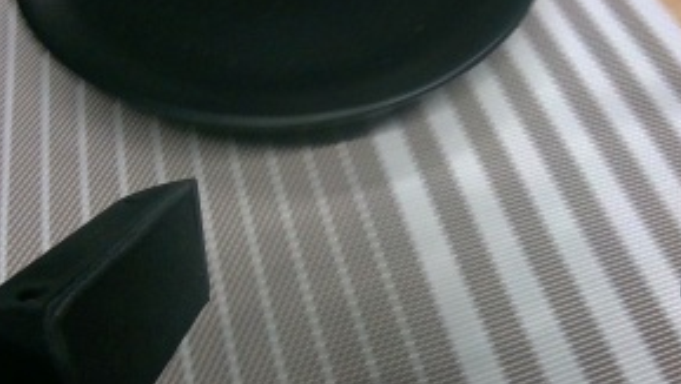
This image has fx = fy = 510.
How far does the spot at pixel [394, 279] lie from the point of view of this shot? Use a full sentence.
The distance between the lens and the spot at pixel [394, 279] is 16.4 centimetres.

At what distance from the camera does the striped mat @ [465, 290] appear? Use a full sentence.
The camera depth at the striped mat @ [465, 290] is 16.0 centimetres.

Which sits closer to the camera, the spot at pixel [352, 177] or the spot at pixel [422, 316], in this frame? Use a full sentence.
Out of the spot at pixel [352, 177] and the spot at pixel [422, 316], closest to the camera is the spot at pixel [422, 316].

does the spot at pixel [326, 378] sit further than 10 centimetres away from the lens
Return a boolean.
true

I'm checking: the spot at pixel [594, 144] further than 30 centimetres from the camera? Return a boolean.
false

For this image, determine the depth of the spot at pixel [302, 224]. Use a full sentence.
The spot at pixel [302, 224] lies at roughly 17.6 centimetres from the camera.

